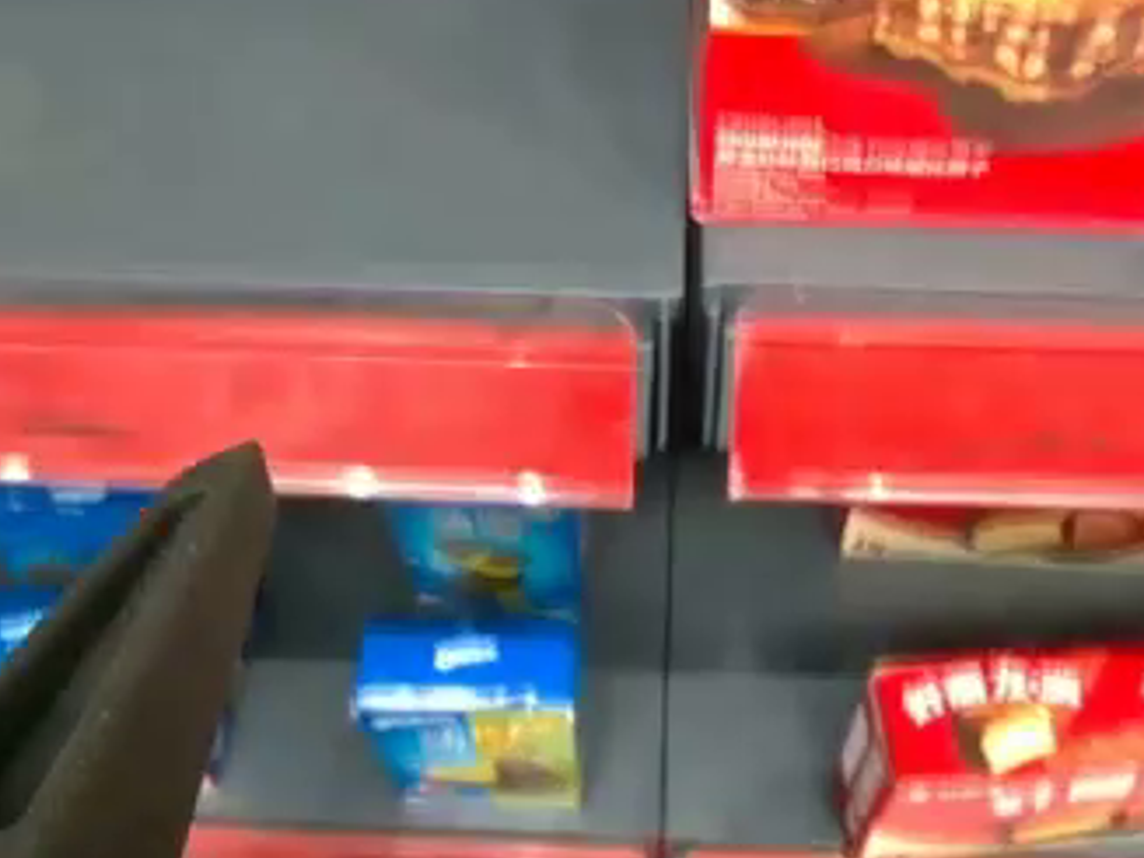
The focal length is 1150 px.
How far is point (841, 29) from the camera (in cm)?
19.9
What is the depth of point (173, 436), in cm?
24.9
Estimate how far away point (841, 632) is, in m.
0.637
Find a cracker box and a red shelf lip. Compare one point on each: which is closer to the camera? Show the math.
Cracker box: pixel (974, 43), depth ≈ 20.2 cm
Red shelf lip: pixel (400, 400), depth ≈ 24.3 cm
Comparison: 20.2 < 24.3
Closer: cracker box
